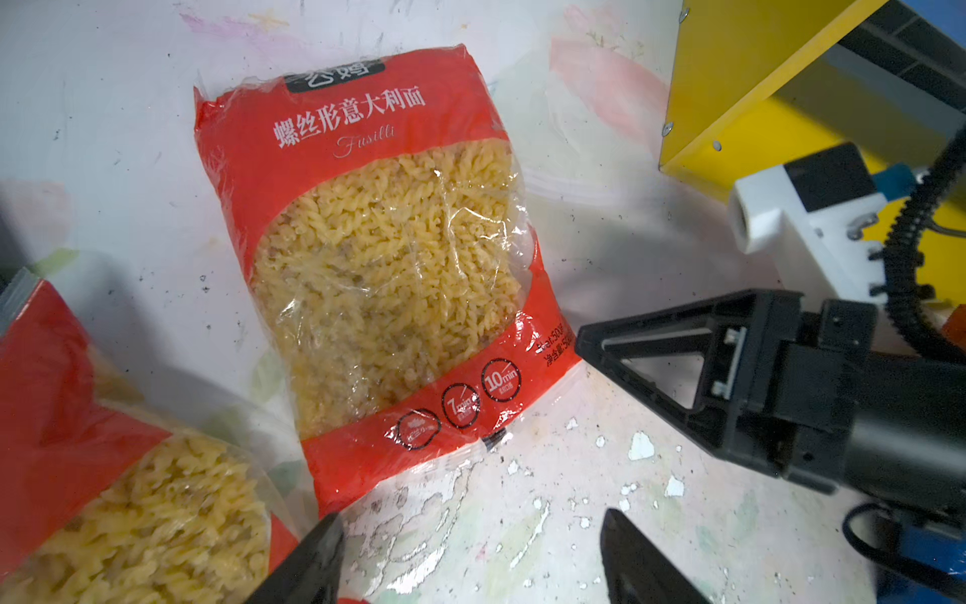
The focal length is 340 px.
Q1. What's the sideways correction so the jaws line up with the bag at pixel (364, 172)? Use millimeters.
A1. left by 47

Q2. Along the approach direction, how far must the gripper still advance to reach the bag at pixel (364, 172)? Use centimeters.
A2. 10.8

